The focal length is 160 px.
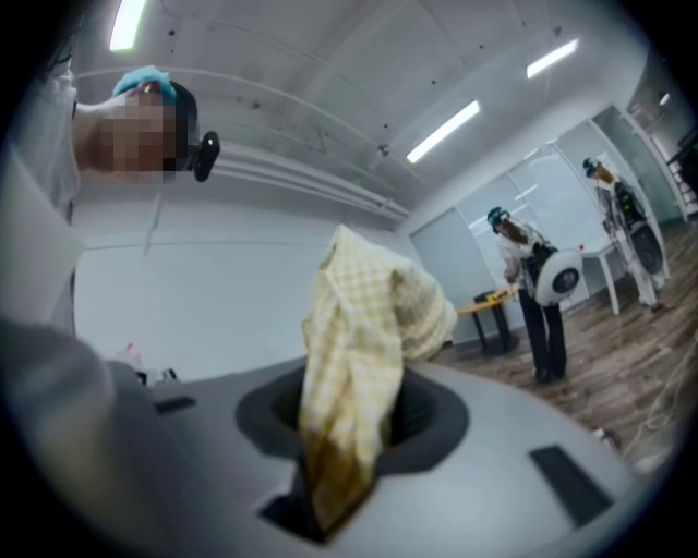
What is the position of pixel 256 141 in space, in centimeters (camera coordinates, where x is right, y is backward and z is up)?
(-140.1, -179.9, 195.5)

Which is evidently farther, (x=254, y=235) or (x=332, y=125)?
(x=332, y=125)

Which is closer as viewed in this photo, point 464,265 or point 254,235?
point 254,235

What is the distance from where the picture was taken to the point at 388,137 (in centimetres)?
245.2

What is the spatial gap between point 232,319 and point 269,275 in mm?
540

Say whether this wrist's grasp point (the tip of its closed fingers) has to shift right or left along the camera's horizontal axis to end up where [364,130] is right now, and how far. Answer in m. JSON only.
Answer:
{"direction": "right", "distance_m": 0.209}

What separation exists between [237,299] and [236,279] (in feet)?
0.59

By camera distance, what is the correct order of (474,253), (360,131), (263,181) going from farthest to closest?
1. (474,253)
2. (360,131)
3. (263,181)

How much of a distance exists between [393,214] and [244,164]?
2.59 m

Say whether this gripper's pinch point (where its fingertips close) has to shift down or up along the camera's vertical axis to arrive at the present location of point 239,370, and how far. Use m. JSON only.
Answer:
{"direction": "down", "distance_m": 0.669}

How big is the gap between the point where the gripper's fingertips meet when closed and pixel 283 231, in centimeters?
197.1

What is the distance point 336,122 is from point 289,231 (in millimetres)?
1939

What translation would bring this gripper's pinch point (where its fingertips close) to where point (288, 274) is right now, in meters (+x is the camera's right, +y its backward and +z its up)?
(-0.659, -1.528, 0.061)

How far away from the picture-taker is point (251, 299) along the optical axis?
50.91 inches

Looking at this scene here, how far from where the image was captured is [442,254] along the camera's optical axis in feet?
9.69

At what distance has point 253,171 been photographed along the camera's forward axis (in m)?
1.38

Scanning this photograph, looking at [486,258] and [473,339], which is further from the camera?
[473,339]

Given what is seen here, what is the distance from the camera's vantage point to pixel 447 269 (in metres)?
2.90

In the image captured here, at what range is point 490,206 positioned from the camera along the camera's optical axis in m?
2.23

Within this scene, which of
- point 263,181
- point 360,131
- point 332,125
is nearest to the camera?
point 263,181

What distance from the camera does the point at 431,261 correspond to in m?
3.12

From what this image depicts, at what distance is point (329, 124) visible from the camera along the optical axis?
2.03 m

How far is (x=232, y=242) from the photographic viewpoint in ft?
4.49

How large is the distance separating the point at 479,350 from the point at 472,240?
6.174 feet

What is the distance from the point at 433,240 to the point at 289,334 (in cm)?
302.1

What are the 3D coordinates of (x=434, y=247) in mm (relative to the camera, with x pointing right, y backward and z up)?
(1629, -3054, 537)

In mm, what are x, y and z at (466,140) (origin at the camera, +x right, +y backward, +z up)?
(2176, -2238, 2592)
